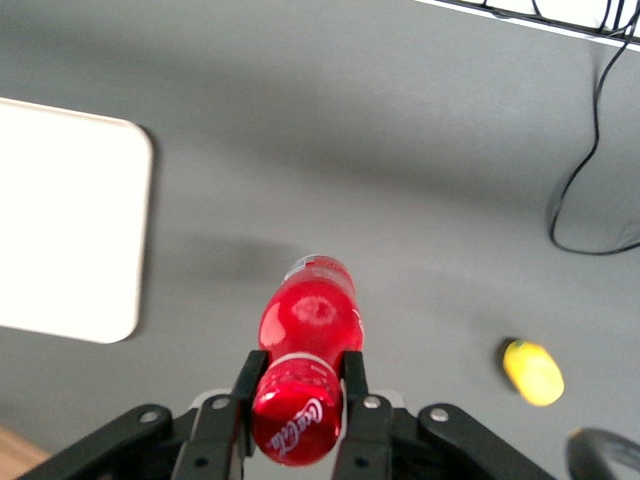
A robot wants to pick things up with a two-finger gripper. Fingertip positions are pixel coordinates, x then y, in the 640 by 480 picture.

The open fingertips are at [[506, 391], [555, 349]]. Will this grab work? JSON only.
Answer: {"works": true}

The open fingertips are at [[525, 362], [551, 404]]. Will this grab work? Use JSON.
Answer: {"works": false, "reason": "finger_hits_object"}

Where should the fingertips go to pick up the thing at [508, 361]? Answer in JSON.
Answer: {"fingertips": [[501, 382], [554, 353]]}

